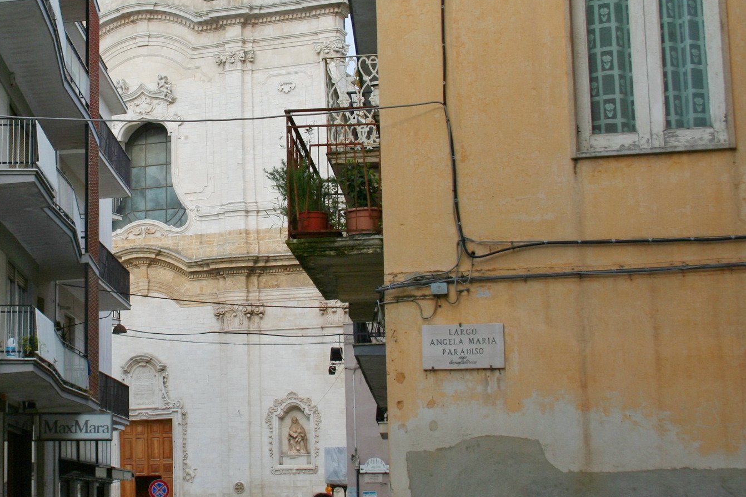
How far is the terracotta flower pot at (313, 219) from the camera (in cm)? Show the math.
Opposite edges: (297, 222), (329, 220)
True size ≈ 25.8 cm
Size in the image = √((329 − 297)² + (222 − 220)²) = 32 px
Focal length ≈ 1390 px
Distance = focal length × true size / size in the image = 1390 × 25.8 / 32 = 1120.7 cm
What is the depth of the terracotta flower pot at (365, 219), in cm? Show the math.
Opposite edges: (345, 220), (381, 220)
True size ≈ 28.3 cm
Size in the image = 381 − 345 = 36 px
Distance = focal length × true size / size in the image = 1390 × 28.3 / 36 = 1092.7 cm
